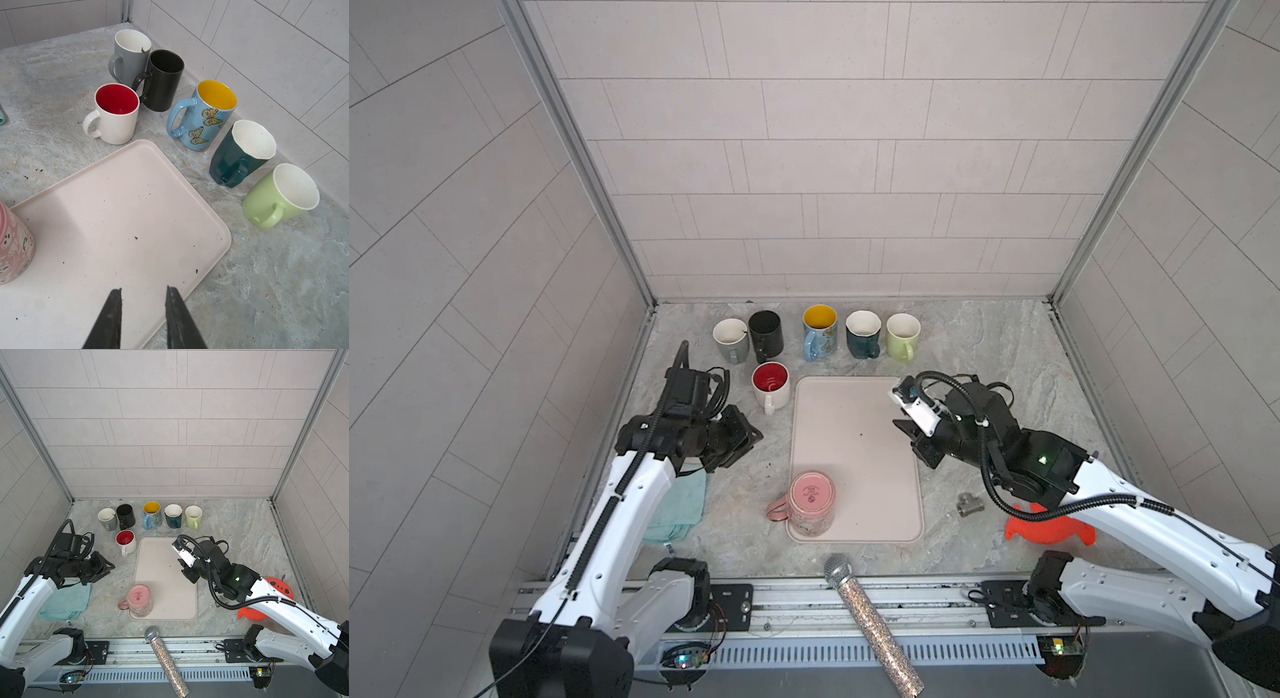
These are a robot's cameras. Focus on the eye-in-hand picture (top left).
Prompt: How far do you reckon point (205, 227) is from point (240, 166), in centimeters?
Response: 12.0

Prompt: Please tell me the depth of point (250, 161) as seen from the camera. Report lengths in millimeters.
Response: 360

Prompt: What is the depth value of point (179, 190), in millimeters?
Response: 403

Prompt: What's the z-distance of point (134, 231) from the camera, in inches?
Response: 13.0

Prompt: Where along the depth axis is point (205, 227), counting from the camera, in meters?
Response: 0.381

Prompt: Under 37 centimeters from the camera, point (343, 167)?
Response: no

